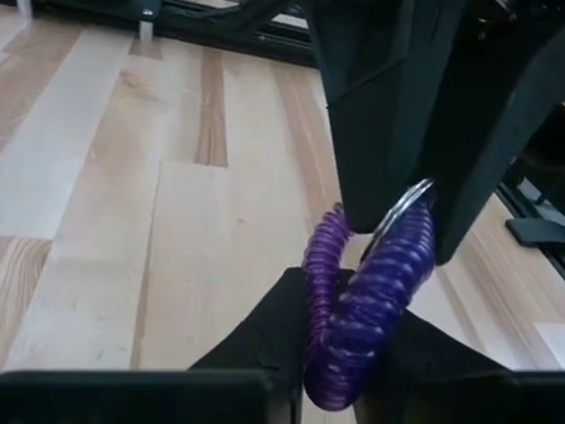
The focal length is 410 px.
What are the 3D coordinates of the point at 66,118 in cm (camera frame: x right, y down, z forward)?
(-14.5, -6.3, 27.6)

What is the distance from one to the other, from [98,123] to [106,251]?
0.119 metres

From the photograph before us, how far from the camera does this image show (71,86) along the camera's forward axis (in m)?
0.309

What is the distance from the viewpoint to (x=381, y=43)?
9.4cm

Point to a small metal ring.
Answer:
[404, 205]

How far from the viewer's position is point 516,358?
0.702ft

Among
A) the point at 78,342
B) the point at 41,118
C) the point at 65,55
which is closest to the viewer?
the point at 78,342

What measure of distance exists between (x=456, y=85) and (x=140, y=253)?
6.34 inches

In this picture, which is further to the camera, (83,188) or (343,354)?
(83,188)

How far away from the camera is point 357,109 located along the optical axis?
0.314 ft

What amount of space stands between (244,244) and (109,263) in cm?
7.0

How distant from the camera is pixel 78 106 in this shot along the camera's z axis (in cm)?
29.2

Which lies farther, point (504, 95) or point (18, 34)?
point (18, 34)

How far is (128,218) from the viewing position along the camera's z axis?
22.1 cm

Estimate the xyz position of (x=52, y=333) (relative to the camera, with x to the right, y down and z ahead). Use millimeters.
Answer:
(-92, 49, 164)

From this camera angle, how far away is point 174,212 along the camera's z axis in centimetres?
23.4

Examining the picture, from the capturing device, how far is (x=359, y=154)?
0.307 feet

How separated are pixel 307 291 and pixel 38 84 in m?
0.298
